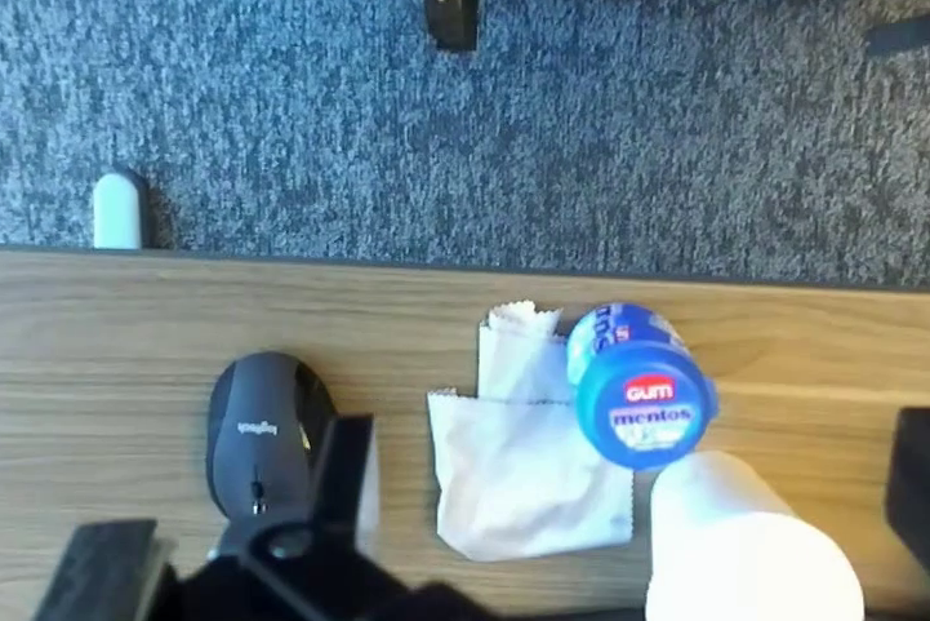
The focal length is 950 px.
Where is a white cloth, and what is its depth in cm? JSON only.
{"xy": [534, 495], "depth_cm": 49.5}
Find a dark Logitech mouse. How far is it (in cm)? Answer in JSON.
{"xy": [270, 398], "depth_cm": 47.3}
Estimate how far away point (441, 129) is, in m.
1.184
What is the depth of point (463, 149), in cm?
118.7
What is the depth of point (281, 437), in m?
0.469
